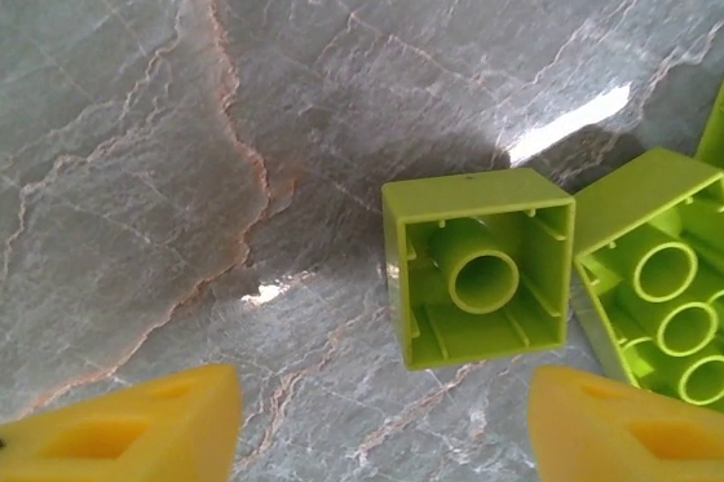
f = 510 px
How far should the end effector advance along its axis to be level with the longer lime brick seen at x=667, y=283 (millimeters)? Tell me briefly.

15 mm ahead.

How far must the end effector move forward until its tips are level with the square lime green brick seen at x=481, y=270 (millimeters)? Tell me briefly.

I'd say 15 mm.

According to the camera on the gripper, do we move up or down to point at the square lime green brick seen at x=481, y=270? Tell me briefly.

Up.

In the wrist view, how should the gripper be shifted to sit in line with the longer lime brick seen at x=667, y=283 (millimeters)? Tell me briefly.

Correction is 57 mm to the right and 13 mm up.

